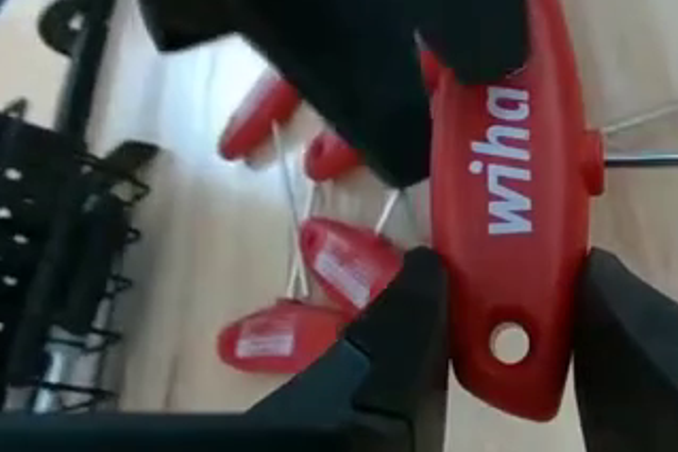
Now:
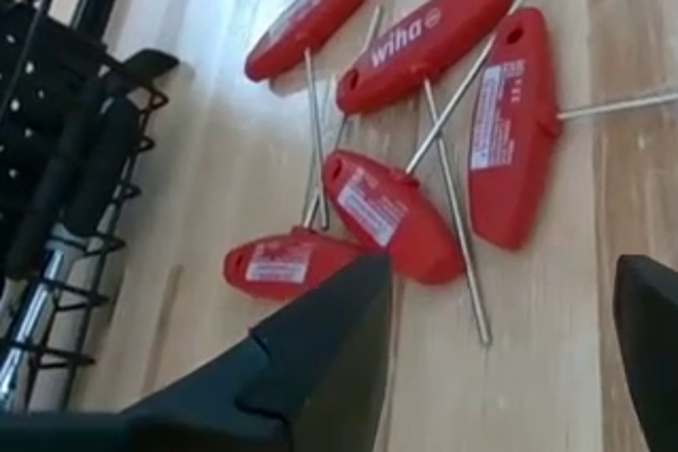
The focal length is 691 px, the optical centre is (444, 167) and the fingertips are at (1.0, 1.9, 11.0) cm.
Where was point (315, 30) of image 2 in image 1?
[280, 104]
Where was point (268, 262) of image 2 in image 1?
[257, 337]
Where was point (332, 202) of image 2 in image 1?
[310, 270]
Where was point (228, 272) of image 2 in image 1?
[221, 352]
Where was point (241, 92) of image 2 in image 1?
[217, 172]
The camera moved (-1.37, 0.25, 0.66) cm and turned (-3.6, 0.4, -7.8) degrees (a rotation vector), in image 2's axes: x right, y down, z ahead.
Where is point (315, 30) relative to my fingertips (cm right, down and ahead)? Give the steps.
Match in image 1: (280, 104)
Lens distortion: small
Without the rotation = (280, 104) rotated by (3.6, -0.4, 7.8) degrees = (287, 38)
Shift in x = 287 - 315 = -28 px
Pixels from centre = 287 - 444 = -157 px
Depth = (focal length * move right - pixels from centre * move ahead) / shift = (691 * (-1.37) - (-157) * 0.66) / (-28) = (-946.67 - (-103.62)) / (-28) = -843.05 / (-28) = 30.1 cm
Right of the camera = (x - centre x) * depth / focal length = (315 - 444) * 30.1 / 691 = -5.6 cm
Down from the camera = (y - centre y) * depth / focal length = (30 - 167) * 30.1 / 691 = -6.0 cm
From the fingertips = (right, down, depth) - fingertips = (-5.6, -6.0, 30.1) - (1.0, 1.9, 11.0) = (-6.6, -7.9, 19.1) cm
Between the fingers? no
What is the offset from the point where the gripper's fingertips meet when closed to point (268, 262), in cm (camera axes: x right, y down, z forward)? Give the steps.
Match in image 1: (257, 337)
Lens distortion: small
Without the rotation = (257, 337) rotated by (3.6, -0.4, 7.8) degrees = (236, 265)
Shift in x = 236 - 268 = -32 px
Pixels from centre = 236 - 444 = -208 px
Depth = (focal length * move right - pixels from centre * move ahead) / shift = (691 * (-1.37) - (-208) * 0.66) / (-32) = (-946.67 - (-137.28)) / (-32) = -809.39 / (-32) = 25.3 cm
Right of the camera = (x - centre x) * depth / focal length = (268 - 444) * 25.3 / 691 = -6.4 cm
Down from the camera = (y - centre y) * depth / focal length = (262 - 167) * 25.3 / 691 = 3.5 cm
From the fingertips = (right, down, depth) - fingertips = (-6.4, 3.5, 25.3) - (1.0, 1.9, 11.0) = (-7.4, 1.6, 14.3) cm
Between the fingers? no
